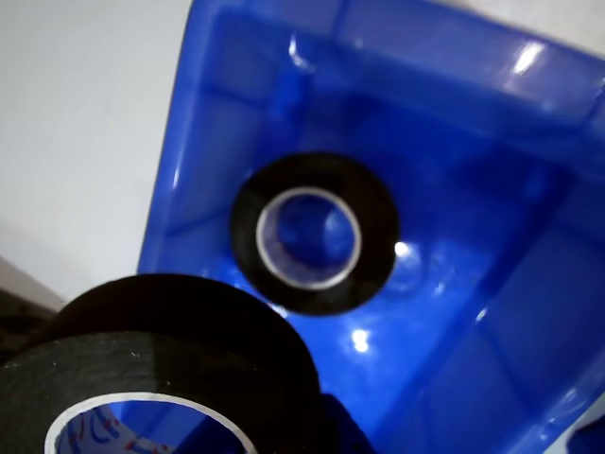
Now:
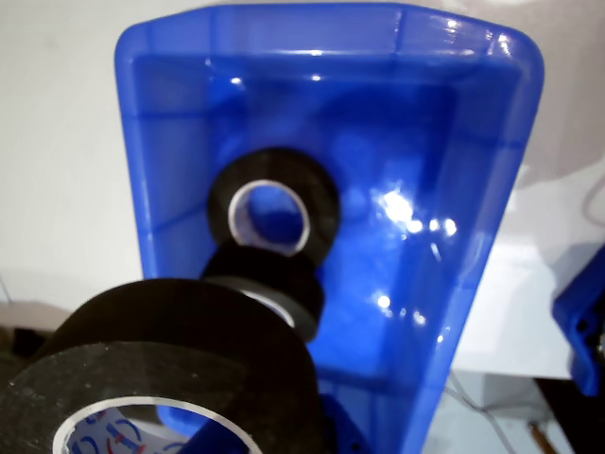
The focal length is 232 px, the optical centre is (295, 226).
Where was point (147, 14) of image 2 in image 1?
out of view
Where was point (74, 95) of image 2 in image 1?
[91, 20]
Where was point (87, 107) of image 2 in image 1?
[103, 39]
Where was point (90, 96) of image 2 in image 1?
[110, 27]
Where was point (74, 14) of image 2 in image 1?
out of view
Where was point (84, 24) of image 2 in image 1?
out of view
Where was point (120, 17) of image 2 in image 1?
out of view
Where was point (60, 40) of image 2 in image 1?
out of view
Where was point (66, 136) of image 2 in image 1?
[66, 65]
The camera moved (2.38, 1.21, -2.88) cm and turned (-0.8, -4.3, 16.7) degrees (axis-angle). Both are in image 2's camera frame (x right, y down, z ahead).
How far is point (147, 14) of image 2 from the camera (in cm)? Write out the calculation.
In image 1: out of view, so can't triangulate
Depth ≈ 15.8 cm
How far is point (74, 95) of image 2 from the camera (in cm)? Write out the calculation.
In image 1: (91, 20)
Lens distortion: too large to triangulate
Depth ≈ 19.5 cm
